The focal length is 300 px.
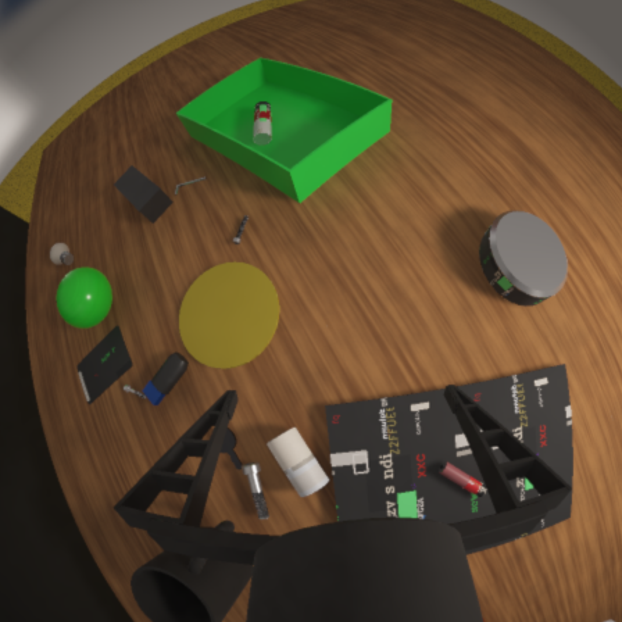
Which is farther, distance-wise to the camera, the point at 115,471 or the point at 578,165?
the point at 578,165

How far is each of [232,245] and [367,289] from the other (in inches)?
5.40

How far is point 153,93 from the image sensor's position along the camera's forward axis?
0.428 m

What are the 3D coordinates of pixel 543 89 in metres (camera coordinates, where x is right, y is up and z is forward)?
(0.396, 0.401, 0.309)

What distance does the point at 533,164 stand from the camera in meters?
0.267

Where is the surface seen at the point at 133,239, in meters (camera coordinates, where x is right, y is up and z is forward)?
(-0.212, 0.091, 0.313)

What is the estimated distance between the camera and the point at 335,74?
35.2cm

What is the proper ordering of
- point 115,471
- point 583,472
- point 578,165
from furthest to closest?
point 578,165 > point 115,471 > point 583,472

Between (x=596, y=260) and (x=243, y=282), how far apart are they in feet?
1.253

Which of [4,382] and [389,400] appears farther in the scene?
[4,382]

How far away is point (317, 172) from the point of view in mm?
270

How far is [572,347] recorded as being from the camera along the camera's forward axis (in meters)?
0.208

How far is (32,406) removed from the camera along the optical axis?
430mm

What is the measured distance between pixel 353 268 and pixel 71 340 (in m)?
0.345

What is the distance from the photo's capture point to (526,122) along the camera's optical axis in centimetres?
28.8

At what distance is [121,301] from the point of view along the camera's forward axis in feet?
0.955

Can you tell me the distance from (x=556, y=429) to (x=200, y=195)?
0.430 metres
